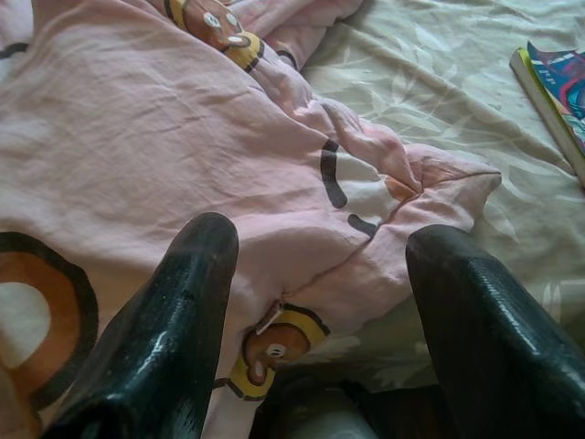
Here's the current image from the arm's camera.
<question>Who's closer to the camera, pixel 544,237 or pixel 139,138?
a. pixel 139,138
b. pixel 544,237</question>
<answer>a. pixel 139,138</answer>
<question>Find the real distance, not the image one, between pixel 139,138 and pixel 544,237.
a. 0.274 m
b. 0.441 m
c. 0.710 m</question>
<answer>a. 0.274 m</answer>
<question>Q: distance between pixel 97,280 and pixel 423,199?
a. 0.283 m
b. 0.196 m</question>
<answer>b. 0.196 m</answer>
